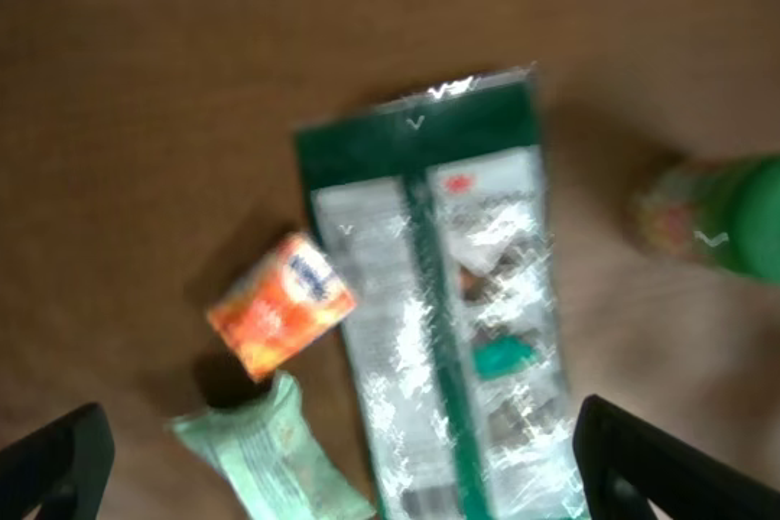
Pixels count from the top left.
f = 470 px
lateral correction for the orange packet - left
the bottle axial distance ahead of gripper - 14.7 centimetres
lateral gap from the fingertips to the bottle - right: 18.7 centimetres
